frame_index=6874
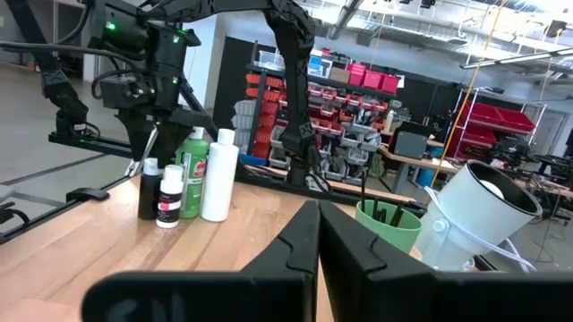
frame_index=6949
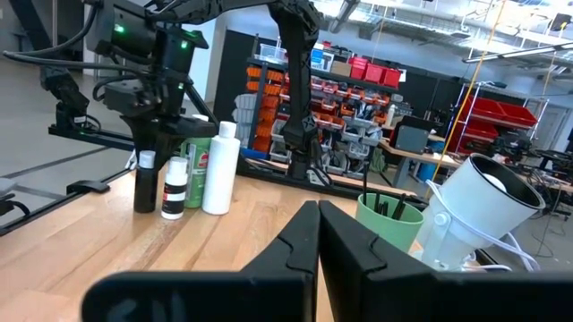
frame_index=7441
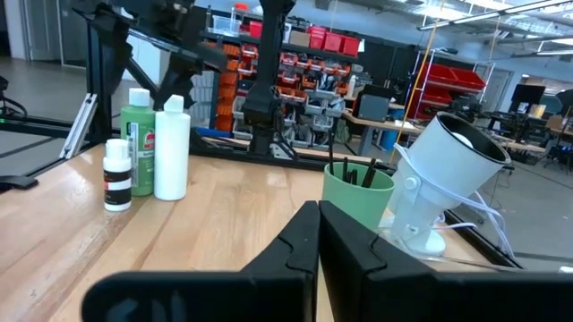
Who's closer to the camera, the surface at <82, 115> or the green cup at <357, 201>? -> The green cup at <357, 201>.
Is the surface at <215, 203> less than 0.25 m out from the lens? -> No.
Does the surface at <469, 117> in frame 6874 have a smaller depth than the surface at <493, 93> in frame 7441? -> Yes.
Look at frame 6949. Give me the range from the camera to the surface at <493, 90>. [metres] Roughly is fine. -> 4.2 m.
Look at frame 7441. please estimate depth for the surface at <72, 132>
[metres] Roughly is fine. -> 0.6 m.
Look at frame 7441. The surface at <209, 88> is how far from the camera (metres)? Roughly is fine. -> 2.5 m.
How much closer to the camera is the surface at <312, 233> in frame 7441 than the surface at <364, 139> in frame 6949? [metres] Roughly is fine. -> 2.1 m.
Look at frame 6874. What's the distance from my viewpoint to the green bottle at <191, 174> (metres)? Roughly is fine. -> 0.5 m.
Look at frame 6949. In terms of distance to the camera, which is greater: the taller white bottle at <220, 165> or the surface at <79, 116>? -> The surface at <79, 116>.
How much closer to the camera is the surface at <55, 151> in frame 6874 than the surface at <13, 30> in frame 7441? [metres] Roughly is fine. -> 1.5 m.
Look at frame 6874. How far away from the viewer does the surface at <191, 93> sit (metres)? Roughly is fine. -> 0.7 m.
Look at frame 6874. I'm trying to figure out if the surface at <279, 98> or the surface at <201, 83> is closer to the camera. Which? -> The surface at <279, 98>.
